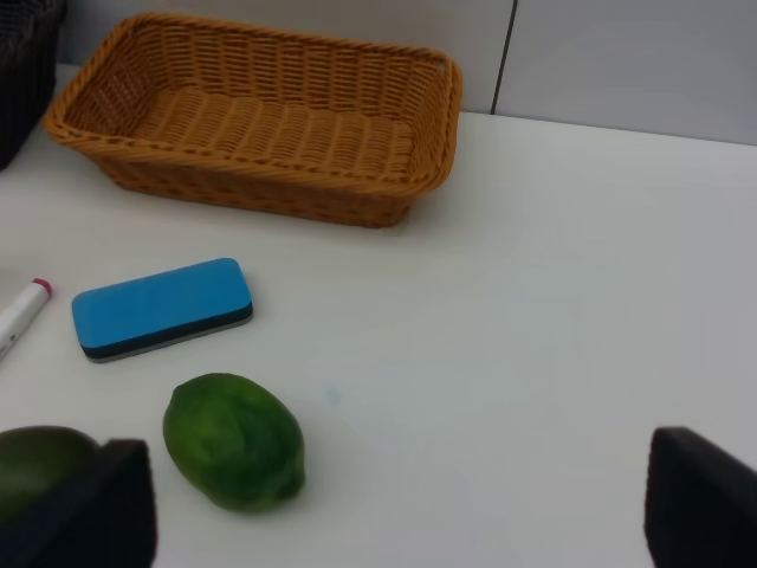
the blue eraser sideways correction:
left 0.153 meters
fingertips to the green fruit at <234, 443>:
0.251 meters
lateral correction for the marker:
left 0.232 meters
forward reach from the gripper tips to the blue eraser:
0.317 meters
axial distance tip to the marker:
0.329 meters
